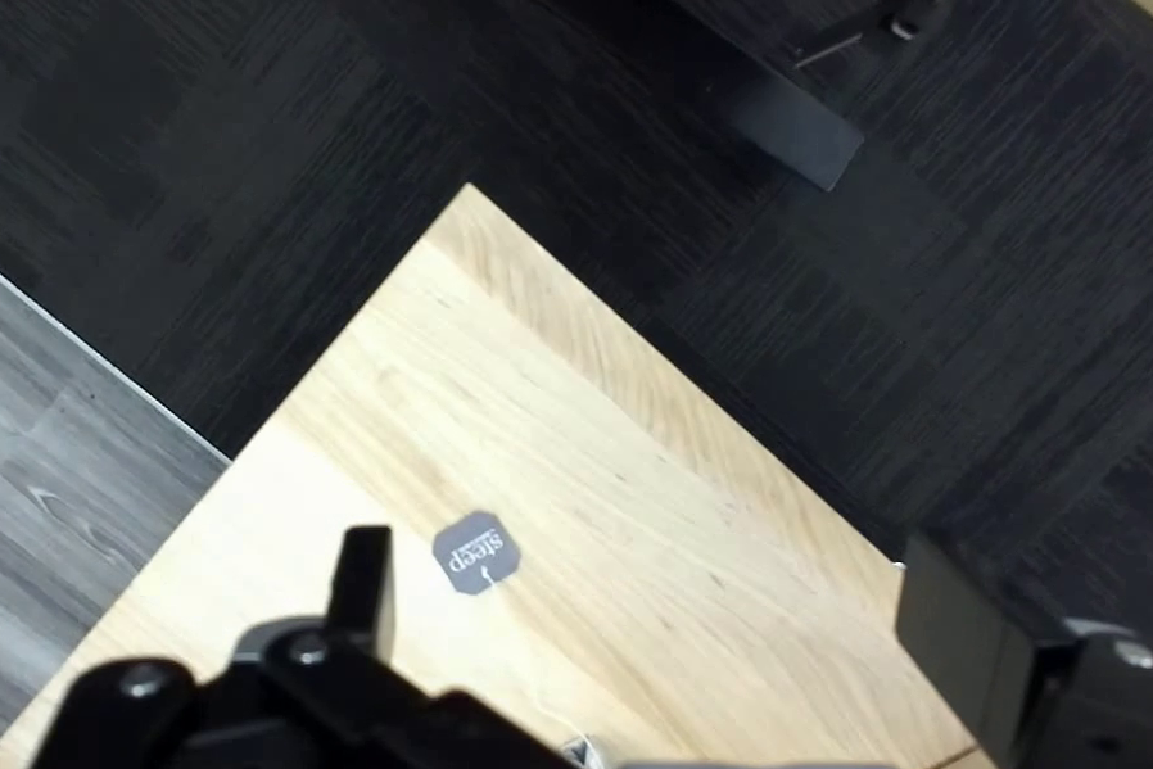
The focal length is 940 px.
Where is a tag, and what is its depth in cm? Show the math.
Location: (478, 552)
Edges: (444, 572), (508, 533)
Apparent size = √((508 − 444)² + (572 − 533)²) = 75 px
Real size ≈ 2.8 cm
Depth = focal length × real size / apparent size = 940 × 2.8 / 75 = 35.1 cm
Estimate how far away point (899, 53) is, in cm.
115.8
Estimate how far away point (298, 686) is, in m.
0.108
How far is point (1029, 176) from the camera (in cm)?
119.6
